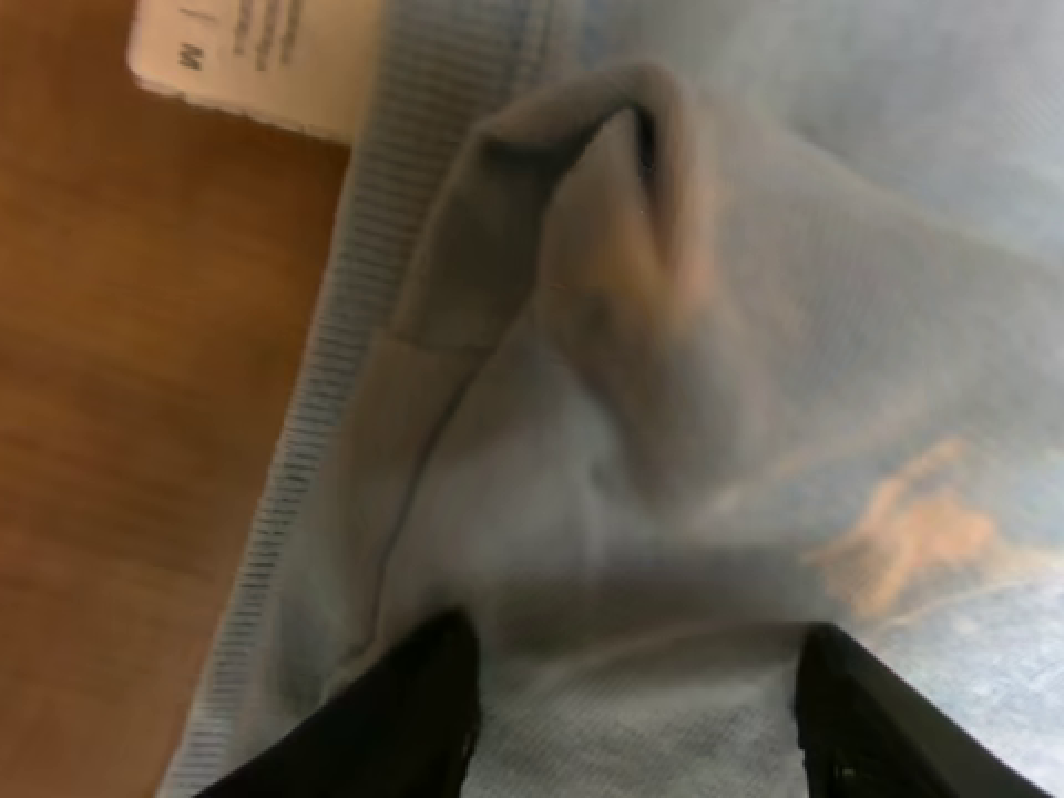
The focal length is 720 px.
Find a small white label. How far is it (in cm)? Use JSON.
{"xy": [267, 58], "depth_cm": 7.6}
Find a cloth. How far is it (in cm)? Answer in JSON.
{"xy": [774, 386], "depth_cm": 8.9}
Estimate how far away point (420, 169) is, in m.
0.08
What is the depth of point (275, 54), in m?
0.08
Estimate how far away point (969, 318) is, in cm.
9.2
